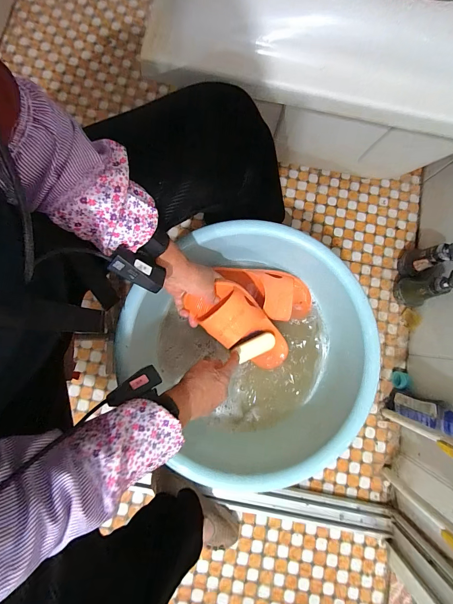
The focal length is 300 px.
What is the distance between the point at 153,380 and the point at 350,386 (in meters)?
0.384

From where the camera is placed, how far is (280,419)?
0.614m

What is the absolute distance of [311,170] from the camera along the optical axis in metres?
0.856

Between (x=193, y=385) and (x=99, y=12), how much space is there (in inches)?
44.74

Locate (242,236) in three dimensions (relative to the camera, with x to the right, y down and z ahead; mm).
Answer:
(30, -121, 541)

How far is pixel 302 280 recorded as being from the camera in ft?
2.075

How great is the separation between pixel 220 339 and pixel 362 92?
437 mm

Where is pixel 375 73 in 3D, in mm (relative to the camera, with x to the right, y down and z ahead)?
(203, -312, 387)

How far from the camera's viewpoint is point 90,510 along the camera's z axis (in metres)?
0.294

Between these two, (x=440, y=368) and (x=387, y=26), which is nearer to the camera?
(x=387, y=26)

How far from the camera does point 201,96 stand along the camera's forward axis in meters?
0.367

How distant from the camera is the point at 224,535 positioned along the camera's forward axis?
68.4 cm

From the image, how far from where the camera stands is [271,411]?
2.029ft

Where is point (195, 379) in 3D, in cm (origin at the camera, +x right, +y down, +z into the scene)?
(-4.5, 11.4, 45.4)

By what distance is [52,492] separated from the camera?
278mm

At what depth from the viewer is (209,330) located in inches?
20.74

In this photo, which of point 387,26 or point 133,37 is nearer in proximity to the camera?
point 387,26

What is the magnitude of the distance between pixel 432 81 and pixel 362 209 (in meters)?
0.475

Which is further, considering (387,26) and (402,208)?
(402,208)

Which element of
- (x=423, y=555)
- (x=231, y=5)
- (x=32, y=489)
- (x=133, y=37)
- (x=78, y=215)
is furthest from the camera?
(x=133, y=37)

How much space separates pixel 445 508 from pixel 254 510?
0.391m

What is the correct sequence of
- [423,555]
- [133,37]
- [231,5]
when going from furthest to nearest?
[133,37] → [423,555] → [231,5]

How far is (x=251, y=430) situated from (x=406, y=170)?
2.229 ft
